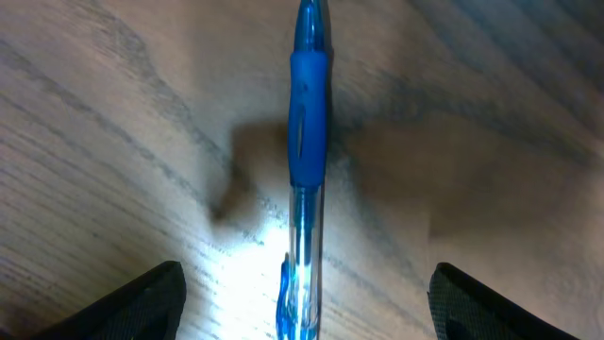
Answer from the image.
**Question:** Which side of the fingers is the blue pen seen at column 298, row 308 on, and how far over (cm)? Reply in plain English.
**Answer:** The lateral offset of the blue pen from the gripper fingertips is 0.1 cm left.

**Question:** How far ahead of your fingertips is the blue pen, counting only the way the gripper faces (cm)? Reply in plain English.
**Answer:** To be level with the blue pen, the gripper must still advance 0.8 cm.

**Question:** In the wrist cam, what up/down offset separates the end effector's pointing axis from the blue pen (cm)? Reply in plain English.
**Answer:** Viewed through the wrist-mounted camera, the blue pen is displaced vertically from the gripper's boresight by 2.3 cm down.

